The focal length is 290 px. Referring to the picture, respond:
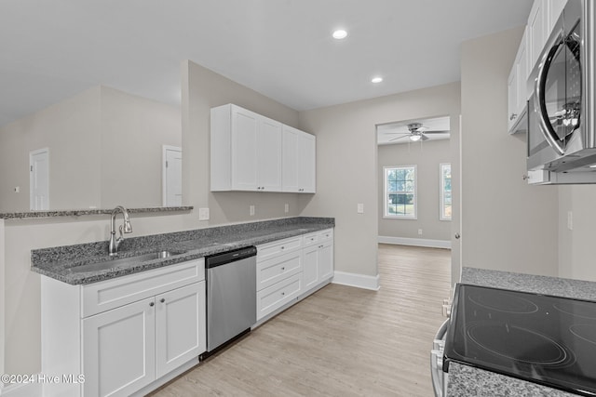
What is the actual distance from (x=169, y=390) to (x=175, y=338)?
33 centimetres

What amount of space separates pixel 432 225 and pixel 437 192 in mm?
834

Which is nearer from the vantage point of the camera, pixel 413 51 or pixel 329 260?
pixel 413 51

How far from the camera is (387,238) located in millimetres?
7988

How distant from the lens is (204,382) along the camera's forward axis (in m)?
2.05

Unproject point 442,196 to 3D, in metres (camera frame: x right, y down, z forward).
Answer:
(3.63, -0.05, 7.24)

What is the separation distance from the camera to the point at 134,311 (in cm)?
179

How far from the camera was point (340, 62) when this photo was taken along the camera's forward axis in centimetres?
304

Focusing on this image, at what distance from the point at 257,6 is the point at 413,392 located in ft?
9.62

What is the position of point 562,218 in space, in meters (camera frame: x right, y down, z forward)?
(1.97, 0.15, 2.16)

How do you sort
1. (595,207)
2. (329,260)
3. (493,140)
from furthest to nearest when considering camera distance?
1. (329,260)
2. (493,140)
3. (595,207)

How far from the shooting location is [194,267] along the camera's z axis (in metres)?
2.19

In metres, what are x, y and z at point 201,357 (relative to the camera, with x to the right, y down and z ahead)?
(-0.77, 1.27, 2.31)

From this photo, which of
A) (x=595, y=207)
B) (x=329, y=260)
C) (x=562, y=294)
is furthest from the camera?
(x=329, y=260)

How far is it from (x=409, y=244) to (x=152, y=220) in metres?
6.71

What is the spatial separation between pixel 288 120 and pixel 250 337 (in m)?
3.12

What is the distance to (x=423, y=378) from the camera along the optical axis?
6.85ft

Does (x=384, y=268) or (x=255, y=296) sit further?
(x=384, y=268)

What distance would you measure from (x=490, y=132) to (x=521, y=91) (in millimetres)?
631

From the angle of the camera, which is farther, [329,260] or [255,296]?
[329,260]

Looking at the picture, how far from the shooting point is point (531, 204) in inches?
91.0

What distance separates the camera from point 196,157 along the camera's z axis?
298cm

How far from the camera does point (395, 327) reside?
291 centimetres
